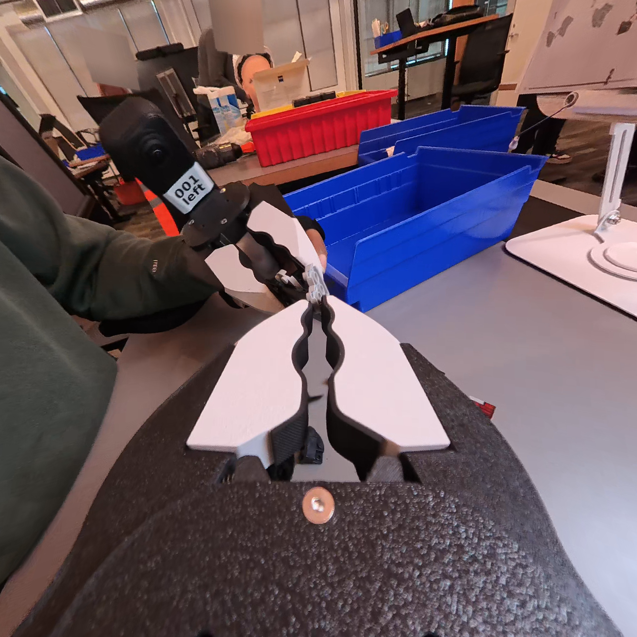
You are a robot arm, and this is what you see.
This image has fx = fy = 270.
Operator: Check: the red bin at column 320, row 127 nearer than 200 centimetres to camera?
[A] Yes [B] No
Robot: A
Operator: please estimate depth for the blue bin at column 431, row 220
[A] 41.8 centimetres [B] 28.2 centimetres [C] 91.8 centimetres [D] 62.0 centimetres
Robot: B
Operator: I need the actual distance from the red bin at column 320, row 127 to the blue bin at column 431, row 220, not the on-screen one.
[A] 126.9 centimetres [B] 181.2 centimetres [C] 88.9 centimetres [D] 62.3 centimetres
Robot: D
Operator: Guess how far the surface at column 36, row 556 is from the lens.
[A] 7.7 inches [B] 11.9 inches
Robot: A
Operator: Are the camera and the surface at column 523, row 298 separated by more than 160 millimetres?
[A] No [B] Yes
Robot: B
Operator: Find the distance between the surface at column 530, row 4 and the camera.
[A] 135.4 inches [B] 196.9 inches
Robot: A
